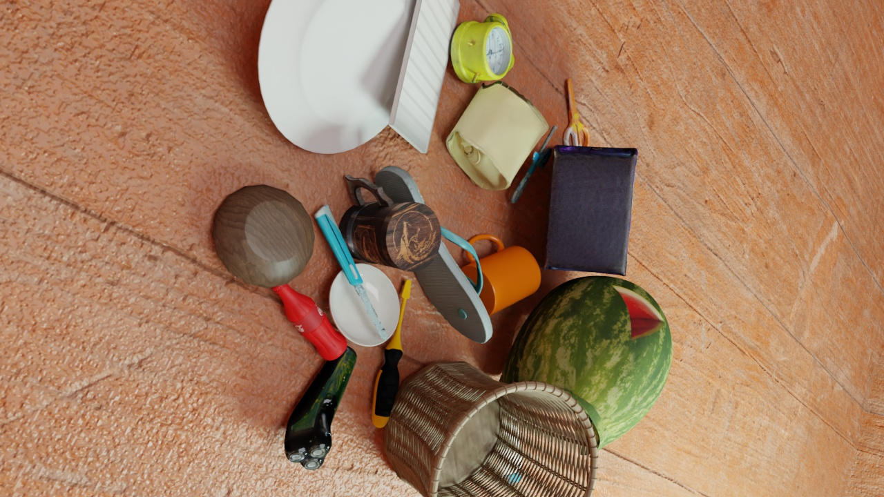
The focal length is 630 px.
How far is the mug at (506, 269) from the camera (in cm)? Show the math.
Opposite edges: (479, 234), (519, 301)
Real size across the line of sight ≈ 11.3 cm
Apparent size = √((519 − 479)² + (301 − 234)²) = 78 px
Depth = focal length × real size ÷ apparent size = 630 × 11.3 ÷ 78 = 91.3 cm
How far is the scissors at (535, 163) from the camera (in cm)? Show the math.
Opposite edges: (556, 126), (511, 203)
Real size across the line of sight ≈ 13.4 cm
Apparent size = √((556 − 511)² + (203 − 126)²) = 89 px
Depth = focal length × real size ÷ apparent size = 630 × 13.4 ÷ 89 = 94.9 cm
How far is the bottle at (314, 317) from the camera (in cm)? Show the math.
Opposite edges: (279, 285), (340, 356)
Real size across the line of sight ≈ 11.0 cm
Apparent size = √((340 − 279)² + (356 − 285)²) = 94 px
Depth = focal length × real size ÷ apparent size = 630 × 11.0 ÷ 94 = 73.7 cm
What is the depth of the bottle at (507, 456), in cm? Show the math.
Opposite edges: (508, 416), (506, 484)
Real size across the line of sight ≈ 10.5 cm
Apparent size = √((508 − 506)² + (484 − 416)²) = 68 px
Depth = focal length × real size ÷ apparent size = 630 × 10.5 ÷ 68 = 97.3 cm
